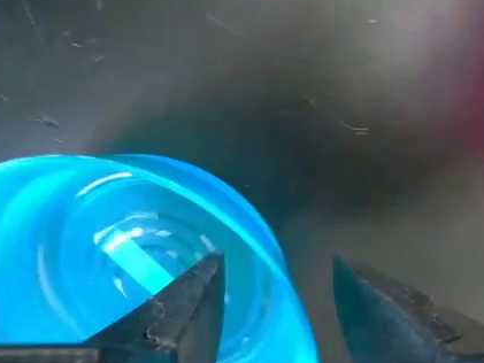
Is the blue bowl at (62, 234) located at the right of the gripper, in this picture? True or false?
False
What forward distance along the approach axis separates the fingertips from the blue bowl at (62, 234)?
3 cm.
